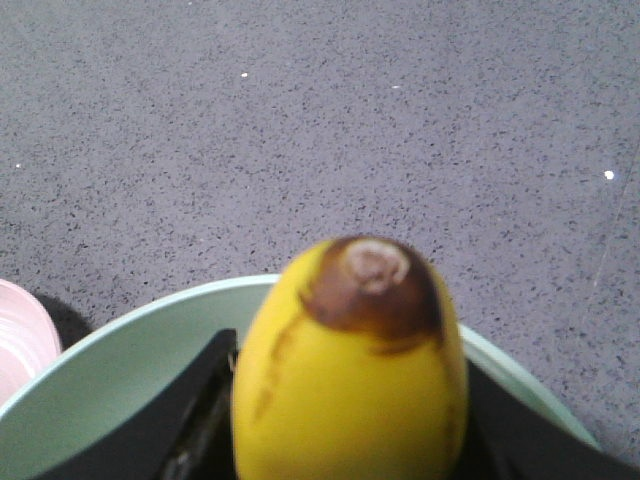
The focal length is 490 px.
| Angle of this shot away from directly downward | 37 degrees |
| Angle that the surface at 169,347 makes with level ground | 71 degrees |
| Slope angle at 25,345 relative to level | 36 degrees |
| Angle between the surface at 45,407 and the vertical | 23 degrees |
